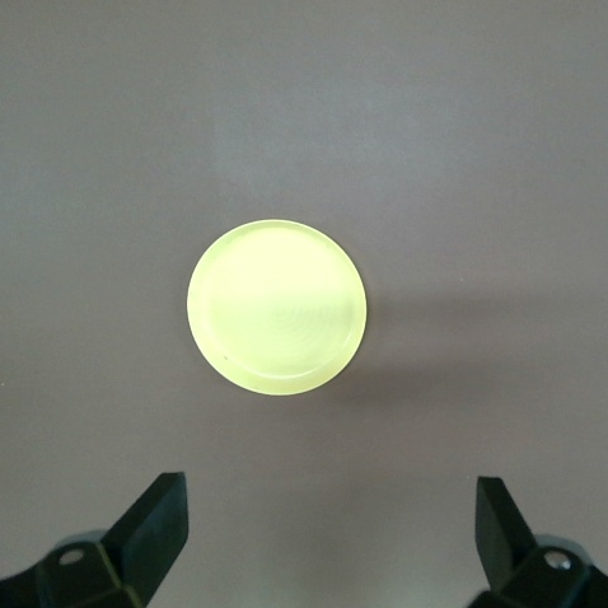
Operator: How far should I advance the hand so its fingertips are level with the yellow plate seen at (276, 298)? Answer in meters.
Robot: Approximately 0.365 m.
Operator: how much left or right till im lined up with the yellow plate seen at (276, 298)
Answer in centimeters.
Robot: 8.3 cm left, approximately.
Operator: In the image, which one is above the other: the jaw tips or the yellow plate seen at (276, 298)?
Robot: In the image, the yellow plate seen at (276, 298) is above the jaw tips.
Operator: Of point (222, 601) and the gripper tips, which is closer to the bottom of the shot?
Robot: Point (222, 601) is closer to the bottom edge than the gripper tips.
